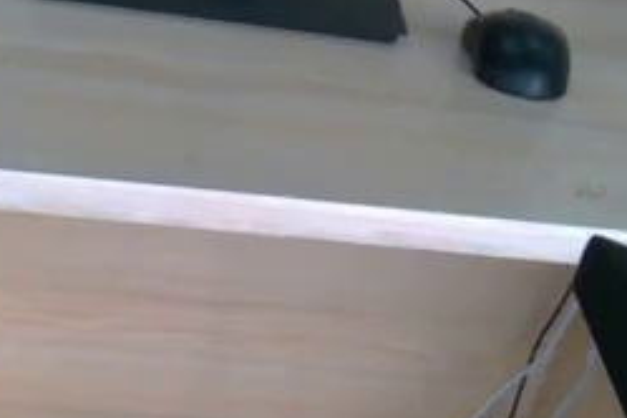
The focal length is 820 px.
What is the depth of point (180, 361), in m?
0.949
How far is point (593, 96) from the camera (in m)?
0.426
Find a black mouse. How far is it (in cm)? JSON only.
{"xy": [517, 54], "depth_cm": 42.3}
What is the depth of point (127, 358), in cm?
94.7
